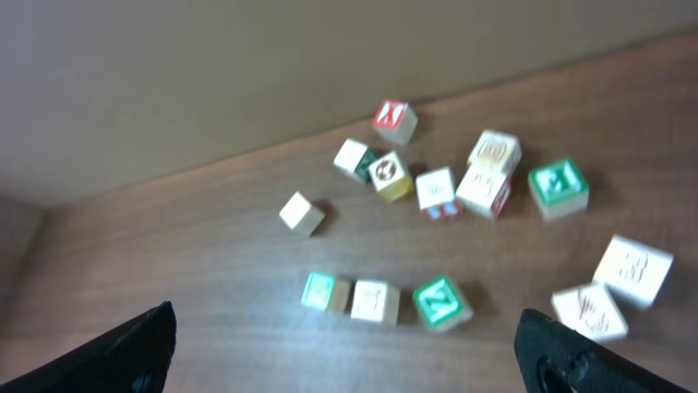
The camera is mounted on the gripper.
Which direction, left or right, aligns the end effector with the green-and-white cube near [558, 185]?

I'd say right.

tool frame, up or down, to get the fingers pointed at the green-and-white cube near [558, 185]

Shift down.

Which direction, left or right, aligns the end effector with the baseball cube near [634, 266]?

I'd say right.

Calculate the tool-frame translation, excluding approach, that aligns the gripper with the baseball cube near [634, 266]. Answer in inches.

You'd move 6.8 inches to the right and 2.2 inches down.

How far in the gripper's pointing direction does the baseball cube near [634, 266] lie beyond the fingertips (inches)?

Something like 4.1 inches.

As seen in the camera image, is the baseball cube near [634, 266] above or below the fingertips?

The baseball cube near [634, 266] appears above the fingertips in the camera image.

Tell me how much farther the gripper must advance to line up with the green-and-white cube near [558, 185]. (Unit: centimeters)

Looks like 15.8 centimeters.

